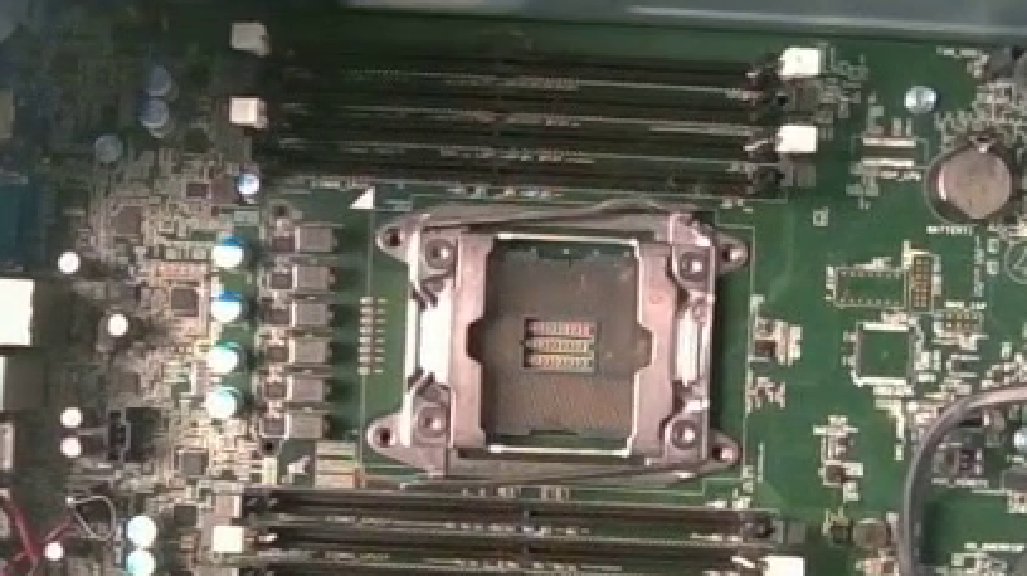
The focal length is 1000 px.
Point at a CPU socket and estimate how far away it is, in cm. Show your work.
Pixel: (557, 343)
Edge pixels: (407, 337), (712, 341)
Span in pixels = √((712 - 407)² + (341 - 337)²) = 305 px
Real span ≈ 8.4 cm
Distance = focal length · real span / span in pixels = 1000 · 8.4 / 305 = 27.5 cm
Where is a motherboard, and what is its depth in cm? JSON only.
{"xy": [502, 365], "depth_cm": 27.7}
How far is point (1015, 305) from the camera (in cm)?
28.0
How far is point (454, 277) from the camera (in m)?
0.275
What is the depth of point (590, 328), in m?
0.278
